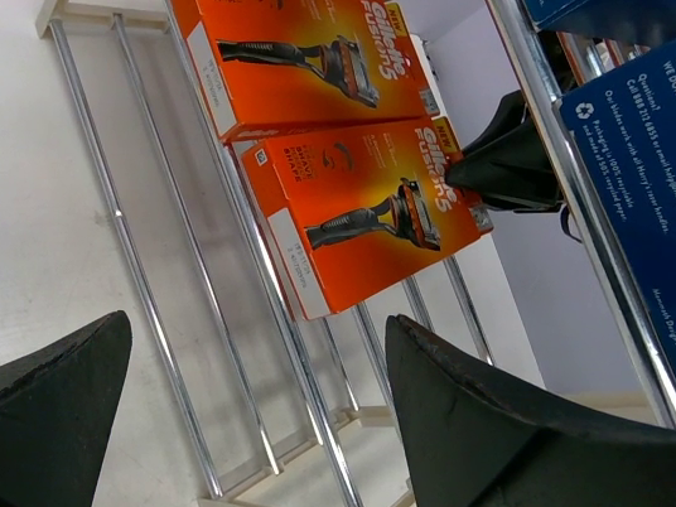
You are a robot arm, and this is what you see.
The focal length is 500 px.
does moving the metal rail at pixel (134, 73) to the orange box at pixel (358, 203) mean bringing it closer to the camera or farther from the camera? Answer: Closer.
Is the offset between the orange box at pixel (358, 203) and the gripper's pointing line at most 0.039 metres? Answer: Nope.
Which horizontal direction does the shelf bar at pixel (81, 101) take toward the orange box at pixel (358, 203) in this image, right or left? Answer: Right.
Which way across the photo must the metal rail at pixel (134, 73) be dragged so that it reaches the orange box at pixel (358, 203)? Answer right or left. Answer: Right.
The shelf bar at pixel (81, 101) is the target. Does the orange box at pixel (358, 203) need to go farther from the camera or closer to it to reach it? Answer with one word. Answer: Farther.
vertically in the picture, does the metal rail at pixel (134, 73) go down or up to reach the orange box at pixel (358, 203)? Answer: Down.
